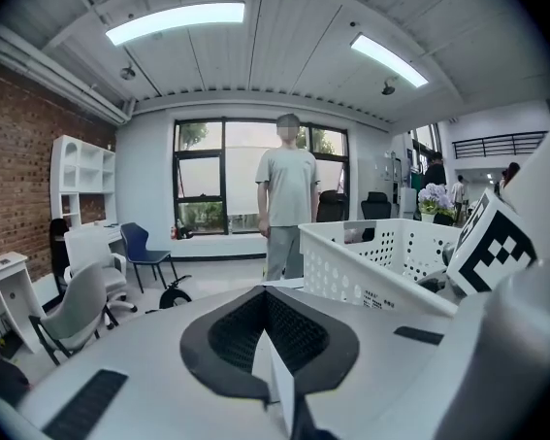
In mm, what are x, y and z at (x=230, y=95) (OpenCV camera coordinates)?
(-694, -2043, 1886)

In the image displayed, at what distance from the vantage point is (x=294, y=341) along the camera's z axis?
77 mm

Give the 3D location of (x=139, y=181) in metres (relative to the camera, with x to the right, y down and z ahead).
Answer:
(-2.240, -0.640, 1.809)

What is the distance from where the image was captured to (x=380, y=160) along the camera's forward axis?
233.4 cm

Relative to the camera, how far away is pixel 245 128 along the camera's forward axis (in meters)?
2.425

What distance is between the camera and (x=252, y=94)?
1.966 metres

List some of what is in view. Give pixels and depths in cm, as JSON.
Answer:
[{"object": "basket", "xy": [379, 260], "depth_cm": 26.3}]

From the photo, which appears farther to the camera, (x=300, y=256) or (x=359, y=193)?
(x=359, y=193)

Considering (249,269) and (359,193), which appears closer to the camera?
(249,269)

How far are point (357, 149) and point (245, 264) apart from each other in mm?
3123

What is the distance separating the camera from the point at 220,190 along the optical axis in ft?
8.048

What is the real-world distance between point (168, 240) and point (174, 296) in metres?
1.583

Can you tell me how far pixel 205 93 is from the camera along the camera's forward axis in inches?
69.97

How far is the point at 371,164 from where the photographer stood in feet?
7.844

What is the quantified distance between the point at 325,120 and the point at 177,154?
2.896m

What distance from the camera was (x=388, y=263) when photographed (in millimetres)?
269

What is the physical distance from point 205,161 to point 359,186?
3.021 m

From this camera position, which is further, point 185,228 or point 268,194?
point 185,228
